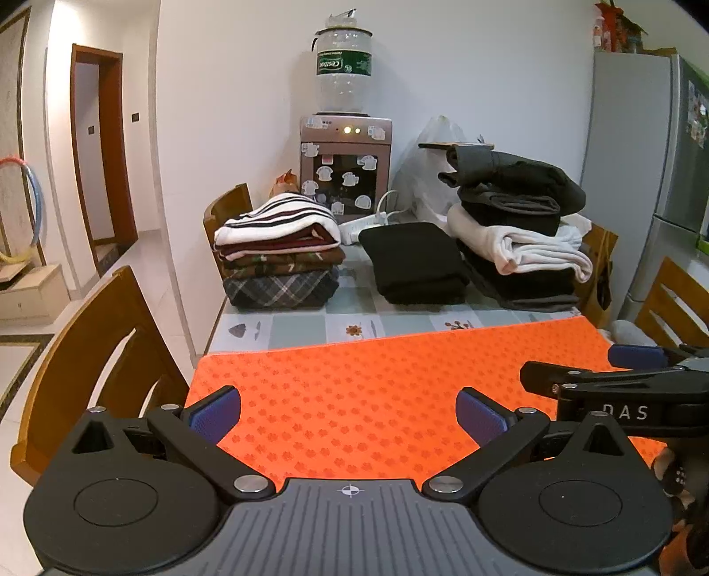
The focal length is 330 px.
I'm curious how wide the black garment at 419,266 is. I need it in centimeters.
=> about 17.6 cm
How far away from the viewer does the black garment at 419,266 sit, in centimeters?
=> about 61.0 cm
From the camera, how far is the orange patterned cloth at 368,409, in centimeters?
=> about 42.9 cm
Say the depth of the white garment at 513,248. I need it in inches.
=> about 23.8 in
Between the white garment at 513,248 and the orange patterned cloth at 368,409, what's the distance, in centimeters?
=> about 43.3 cm
